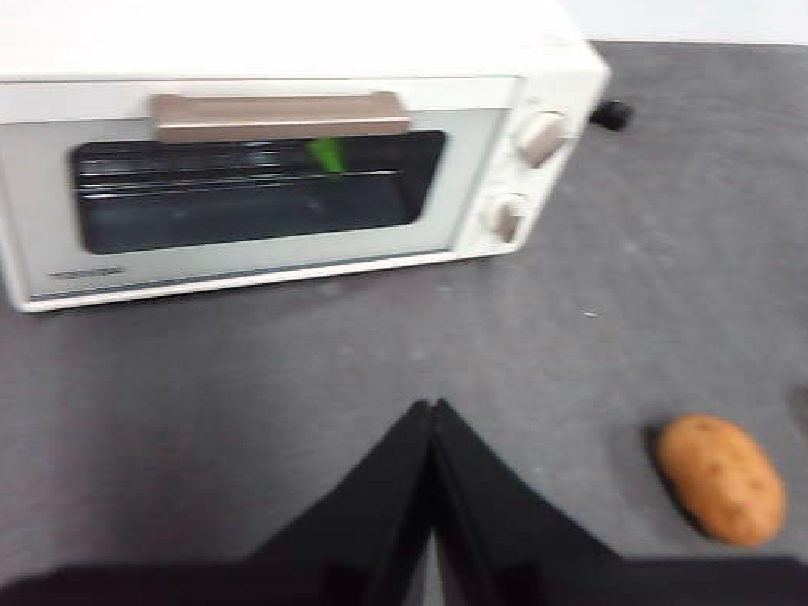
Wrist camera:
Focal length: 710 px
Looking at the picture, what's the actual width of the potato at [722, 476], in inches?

2.4

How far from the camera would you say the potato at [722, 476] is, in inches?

18.1

